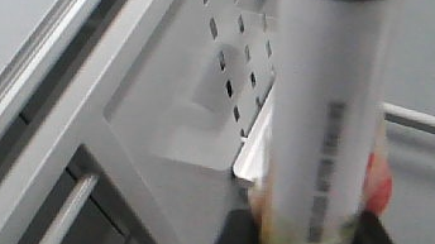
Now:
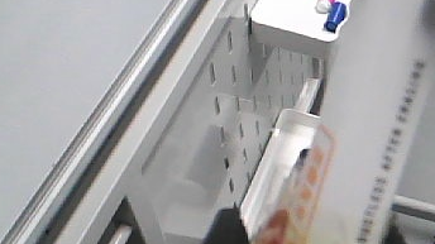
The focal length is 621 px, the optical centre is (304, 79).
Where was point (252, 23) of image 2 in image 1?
out of view
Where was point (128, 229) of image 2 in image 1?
[93, 176]
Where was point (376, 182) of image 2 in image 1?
moved
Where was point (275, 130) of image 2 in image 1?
hidden
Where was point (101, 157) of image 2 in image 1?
[47, 99]
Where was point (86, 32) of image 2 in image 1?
out of view
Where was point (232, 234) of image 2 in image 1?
on the gripper
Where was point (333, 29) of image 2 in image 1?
out of view
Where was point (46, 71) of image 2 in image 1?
out of view
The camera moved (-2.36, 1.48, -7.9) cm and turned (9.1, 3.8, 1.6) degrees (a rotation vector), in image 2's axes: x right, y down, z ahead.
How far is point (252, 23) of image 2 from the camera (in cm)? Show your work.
In image 1: out of view, so can't triangulate
Depth by eye ≈ 58.4 cm
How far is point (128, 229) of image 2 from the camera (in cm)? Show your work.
In image 1: (93, 176)
Lens distortion: small
Without the rotation = (93, 176) rotated by (-9.1, -3.8, -1.6) degrees = (41, 291)
Shift in x = 41 − 128 = -87 px
Pixels from centre = 41 − 304 = -263 px
Depth = (focal length × move right − pixels from centre × move ahead) ÷ shift = (621 × (-2.36) − (-263) × (-7.9)) ÷ (-87) = (-1465.56 − 2077.7) ÷ (-87) = -3543.26 ÷ (-87) = 40.7 cm
